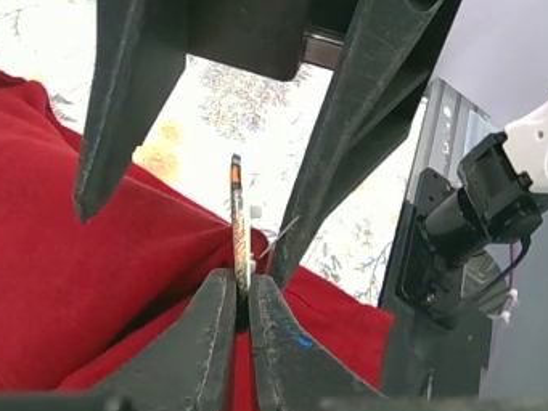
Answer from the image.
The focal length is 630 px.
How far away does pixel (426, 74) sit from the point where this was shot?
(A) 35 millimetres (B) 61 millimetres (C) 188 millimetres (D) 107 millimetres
C
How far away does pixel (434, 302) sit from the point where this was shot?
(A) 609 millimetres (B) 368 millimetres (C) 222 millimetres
A
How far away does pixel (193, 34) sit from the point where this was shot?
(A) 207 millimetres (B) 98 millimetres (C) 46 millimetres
A
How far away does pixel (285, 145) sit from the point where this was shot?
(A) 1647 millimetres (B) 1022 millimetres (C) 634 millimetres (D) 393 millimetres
C
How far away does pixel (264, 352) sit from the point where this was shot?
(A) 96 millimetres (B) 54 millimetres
A
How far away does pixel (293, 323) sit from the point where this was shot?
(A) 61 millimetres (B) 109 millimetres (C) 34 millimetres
B
